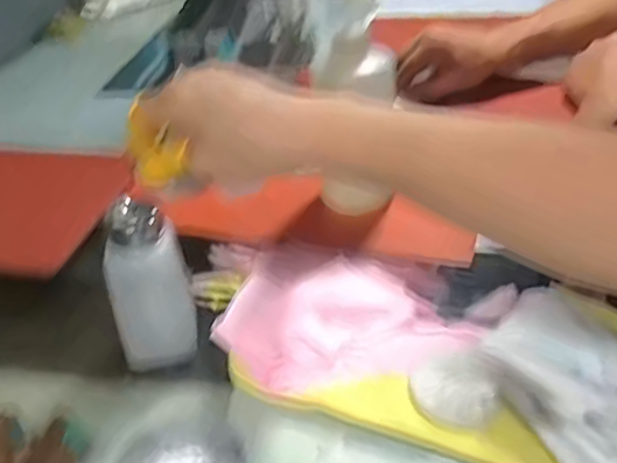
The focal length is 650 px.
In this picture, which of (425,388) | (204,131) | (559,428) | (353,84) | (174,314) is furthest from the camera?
(353,84)

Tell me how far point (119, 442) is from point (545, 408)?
0.28m

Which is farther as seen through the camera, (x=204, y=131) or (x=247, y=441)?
(x=247, y=441)

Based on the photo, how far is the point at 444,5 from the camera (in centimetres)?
121.0

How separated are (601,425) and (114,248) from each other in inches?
13.21

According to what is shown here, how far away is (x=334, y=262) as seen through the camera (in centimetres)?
54.2

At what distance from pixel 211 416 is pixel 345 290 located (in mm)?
140

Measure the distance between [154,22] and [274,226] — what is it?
2.854 ft

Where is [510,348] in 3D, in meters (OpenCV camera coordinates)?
(0.132, 0.076, 0.427)

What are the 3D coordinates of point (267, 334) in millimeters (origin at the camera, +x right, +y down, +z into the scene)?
(-31, 78, 497)

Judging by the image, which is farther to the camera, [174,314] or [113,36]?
[113,36]

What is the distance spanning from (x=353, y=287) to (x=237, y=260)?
117 mm

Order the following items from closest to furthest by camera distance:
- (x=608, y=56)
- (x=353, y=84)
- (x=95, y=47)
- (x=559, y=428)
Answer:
(x=559, y=428) < (x=353, y=84) < (x=608, y=56) < (x=95, y=47)

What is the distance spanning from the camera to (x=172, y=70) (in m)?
0.87

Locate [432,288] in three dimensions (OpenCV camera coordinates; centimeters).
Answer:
(10.2, 4.7, 53.9)

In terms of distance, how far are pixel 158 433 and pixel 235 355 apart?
7.9 cm

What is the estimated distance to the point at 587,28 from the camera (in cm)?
80.6

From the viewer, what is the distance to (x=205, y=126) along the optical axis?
34.8 centimetres

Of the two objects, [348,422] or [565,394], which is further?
[348,422]

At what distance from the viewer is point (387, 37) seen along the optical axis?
108.3cm

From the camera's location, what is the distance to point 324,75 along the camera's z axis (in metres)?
0.55

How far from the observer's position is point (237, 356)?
1.621ft

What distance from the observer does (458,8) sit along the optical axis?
121.0 centimetres
